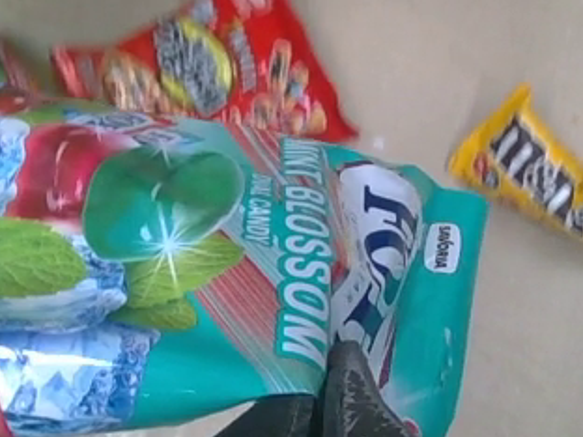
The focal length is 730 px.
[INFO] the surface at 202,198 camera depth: 151 mm
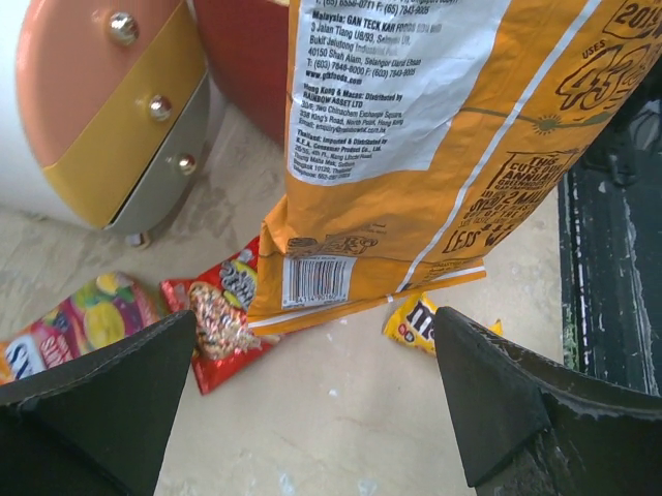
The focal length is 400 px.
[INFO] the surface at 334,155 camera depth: 145 mm
